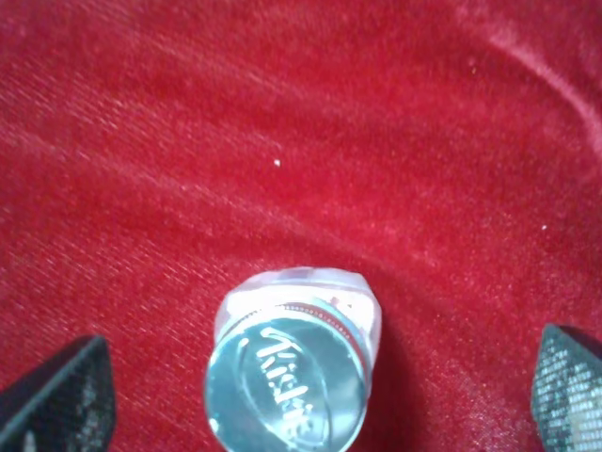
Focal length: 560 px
From the silver cap seen at (287, 381), how far is the point at (545, 235) in centimeters?
~11.7 centimetres
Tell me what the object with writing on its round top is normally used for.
It looks like a small lidded container, which is normally used for storing something inside.
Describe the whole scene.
A small clear container with a shiny, pale blue-green lid marked with white lettering sits on a red, velvety cloth. A few tiny light specks are scattered on the cloth. Dark, textured gripper fingers show at the lower left and lower right edges.
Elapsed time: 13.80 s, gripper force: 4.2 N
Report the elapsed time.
The elapsed time is 13.80 s.
what is distance between the point at (355, 97) and the point at (321, 299)
Give it in centimeters.
~9.2 centimetres
So how far away from us is the silver cap seen at (287, 381) in this picture in centimeters?
~10.5 centimetres
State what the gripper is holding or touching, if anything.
Nothing that can be seen.
